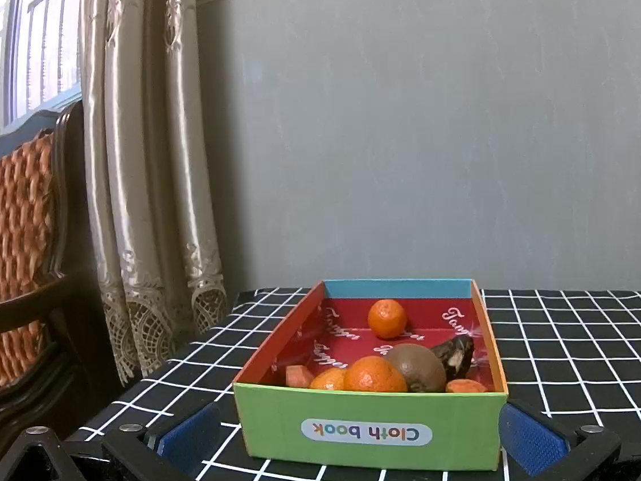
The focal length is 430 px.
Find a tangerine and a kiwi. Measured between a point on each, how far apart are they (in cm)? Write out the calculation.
Tangerine: pixel (372, 373), depth ≈ 26.4 cm
Kiwi: pixel (423, 373), depth ≈ 29.6 cm
Offset across the image ≈ 3.7 cm
Depth offset = 29.6 − 26.4 = 3.2 cm
Straight-line distance = √(offset across the image² + depth offset²) = √(3.7² + 3.2²) = 4.9 cm
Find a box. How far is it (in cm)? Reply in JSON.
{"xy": [319, 427], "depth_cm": 24.6}
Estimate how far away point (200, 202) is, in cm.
64.1
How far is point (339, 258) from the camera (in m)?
0.68
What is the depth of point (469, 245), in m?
0.62
